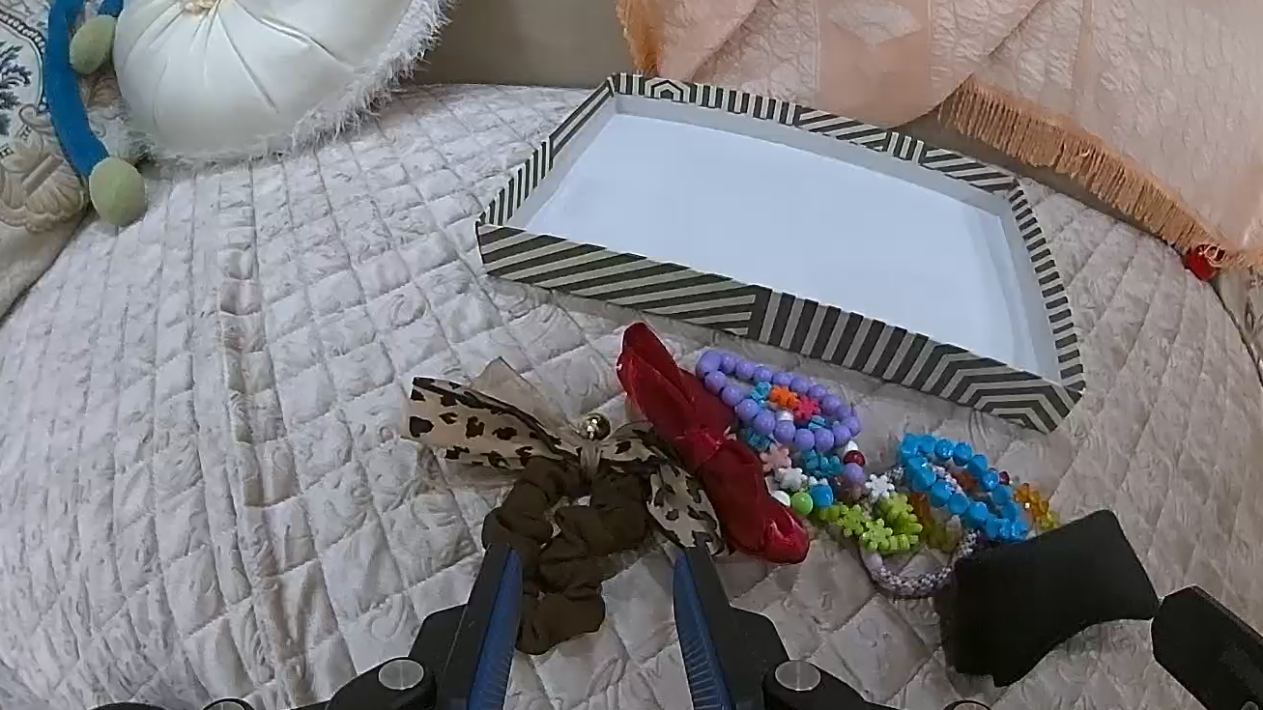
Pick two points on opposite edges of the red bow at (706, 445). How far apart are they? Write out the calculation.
True size ≈ 9.5 cm
Endpoints: (627, 328), (786, 562)
Size in pixels = √((786 − 627)² + (562 − 328)²) = 283 px
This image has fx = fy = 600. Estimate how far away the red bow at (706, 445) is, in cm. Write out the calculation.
Distance = focal length × true size / size in pixels = 600 × 9.5 / 283 = 20.1 cm
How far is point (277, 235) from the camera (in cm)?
35.9
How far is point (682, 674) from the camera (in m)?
0.193
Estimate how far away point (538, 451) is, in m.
0.226
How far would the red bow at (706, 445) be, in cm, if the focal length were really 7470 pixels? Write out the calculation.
Distance = focal length × true size / size in pixels = 7470 × 9.5 / 283 = 250.8 cm
